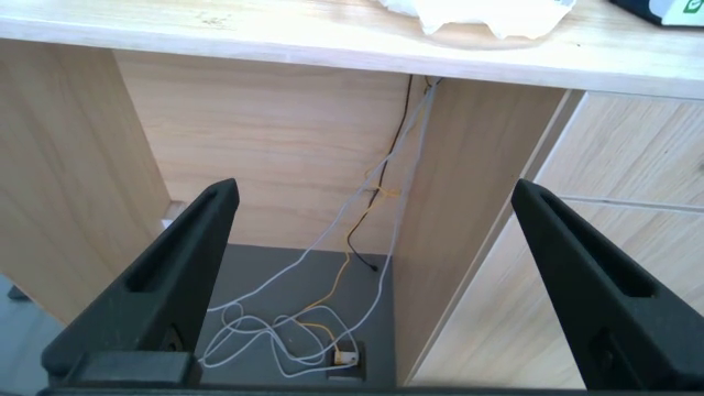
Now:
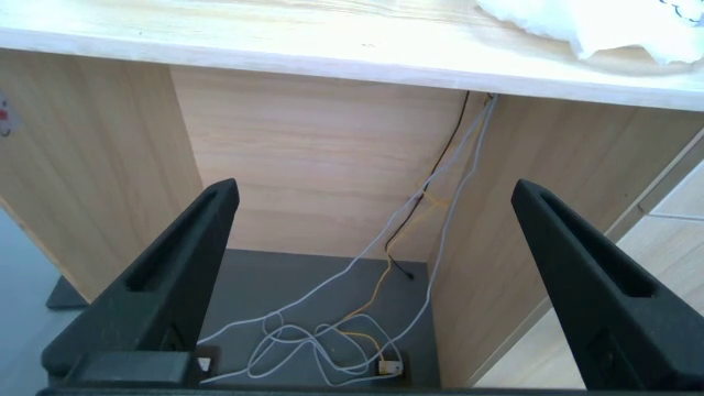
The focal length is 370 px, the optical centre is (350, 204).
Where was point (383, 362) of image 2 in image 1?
[338, 353]
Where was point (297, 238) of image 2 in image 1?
[261, 230]
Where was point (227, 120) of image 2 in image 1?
[177, 111]
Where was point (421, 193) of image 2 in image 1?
[377, 184]
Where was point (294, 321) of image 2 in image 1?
[253, 312]
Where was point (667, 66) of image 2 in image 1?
[508, 41]
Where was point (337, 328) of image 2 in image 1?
[295, 319]
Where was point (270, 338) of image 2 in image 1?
[228, 328]
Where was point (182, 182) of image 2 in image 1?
[135, 172]
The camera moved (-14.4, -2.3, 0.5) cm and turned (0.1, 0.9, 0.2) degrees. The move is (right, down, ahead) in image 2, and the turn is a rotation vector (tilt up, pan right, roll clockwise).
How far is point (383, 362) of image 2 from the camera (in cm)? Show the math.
Match in image 1: (338, 353)
Lens distortion: small
Corrected for the turn = (338, 353) rotated by (-0.1, -0.9, -0.2) degrees = (333, 354)
Parallax in x = 333 - 383 = -50 px
Pixels from centre = 333 - 350 = -17 px
Depth = (focal length * move right - pixels from centre * move ahead) / parallax = (370 * (-14.4) - (-17) * 0.5) / (-50) = (-5328 - (-8.5)) / (-50) = -5319.5 / (-50) = 106.4 cm
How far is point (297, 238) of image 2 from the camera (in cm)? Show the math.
Match in image 1: (261, 230)
Lens distortion: small
Corrected for the turn = (261, 230) rotated by (-0.1, -0.9, -0.2) degrees = (255, 231)
Parallax in x = 255 - 297 = -42 px
Pixels from centre = 255 - 350 = -95 px
Depth = (focal length * move right - pixels from centre * move ahead) / parallax = (370 * (-14.4) - (-95) * 0.5) / (-42) = (-5328 - (-47.5)) / (-42) = -5280.5 / (-42) = 125.7 cm
